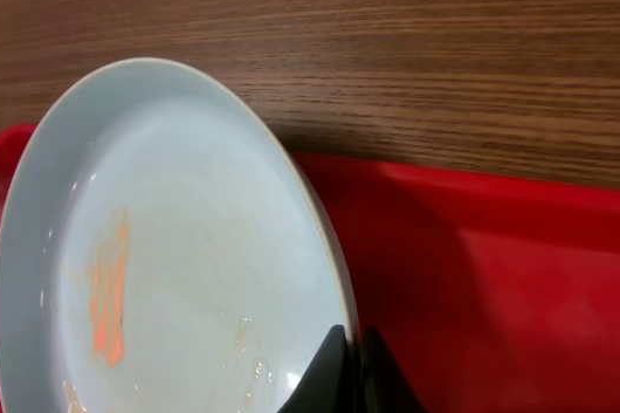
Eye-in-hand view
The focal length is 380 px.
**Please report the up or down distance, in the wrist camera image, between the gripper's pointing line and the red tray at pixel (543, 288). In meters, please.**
up by 0.005m

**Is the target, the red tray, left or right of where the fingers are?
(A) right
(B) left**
A

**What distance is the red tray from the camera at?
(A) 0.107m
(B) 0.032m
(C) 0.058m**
A

